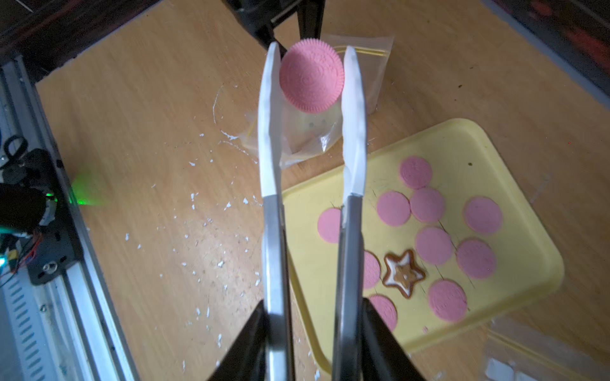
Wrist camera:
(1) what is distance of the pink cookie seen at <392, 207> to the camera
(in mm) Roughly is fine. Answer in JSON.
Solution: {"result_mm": 282}
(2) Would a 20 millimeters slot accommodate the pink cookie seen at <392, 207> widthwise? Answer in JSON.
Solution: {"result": false}
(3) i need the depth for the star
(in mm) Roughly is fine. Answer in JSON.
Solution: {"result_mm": 263}
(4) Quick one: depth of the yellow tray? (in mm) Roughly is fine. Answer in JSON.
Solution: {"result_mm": 283}
